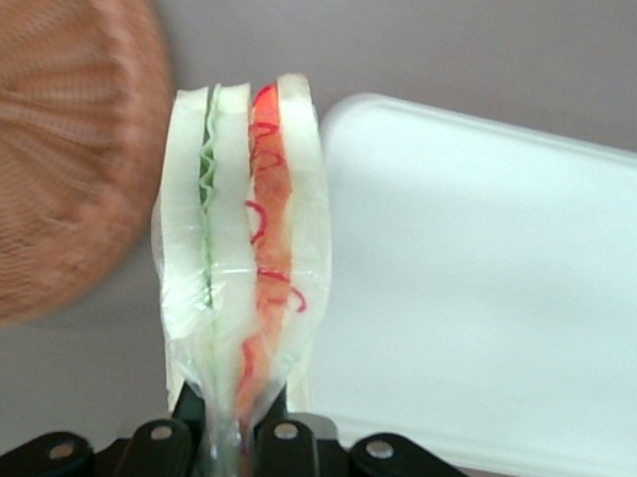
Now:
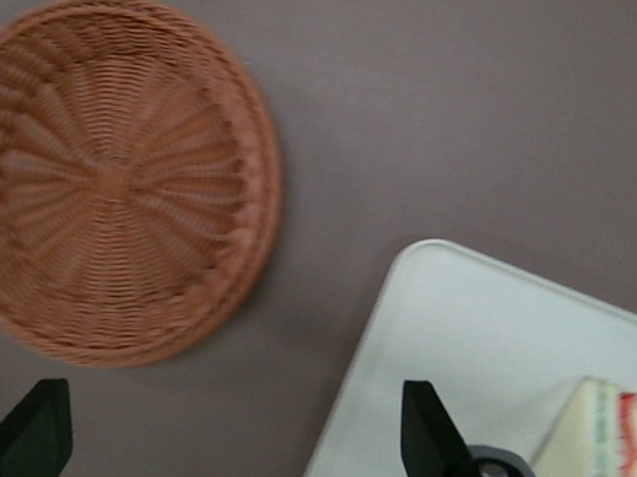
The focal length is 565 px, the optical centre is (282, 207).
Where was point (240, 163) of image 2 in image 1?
[108, 41]
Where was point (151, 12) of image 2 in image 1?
out of view
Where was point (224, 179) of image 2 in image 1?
[92, 65]
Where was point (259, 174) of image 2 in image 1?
[134, 52]
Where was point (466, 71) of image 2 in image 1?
out of view
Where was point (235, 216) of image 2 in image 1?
[116, 111]
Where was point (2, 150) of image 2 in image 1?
out of view
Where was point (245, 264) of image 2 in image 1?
[142, 170]
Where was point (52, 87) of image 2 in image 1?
out of view
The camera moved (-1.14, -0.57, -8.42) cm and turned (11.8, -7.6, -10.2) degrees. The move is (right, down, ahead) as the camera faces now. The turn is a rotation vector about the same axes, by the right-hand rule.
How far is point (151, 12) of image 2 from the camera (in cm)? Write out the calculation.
Same point in image 1: out of view, so can't triangulate
Estimated depth ≈ 42.7 cm
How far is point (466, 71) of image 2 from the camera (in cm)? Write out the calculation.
Same point in image 1: out of view, so can't triangulate
Estimated depth ≈ 45.5 cm
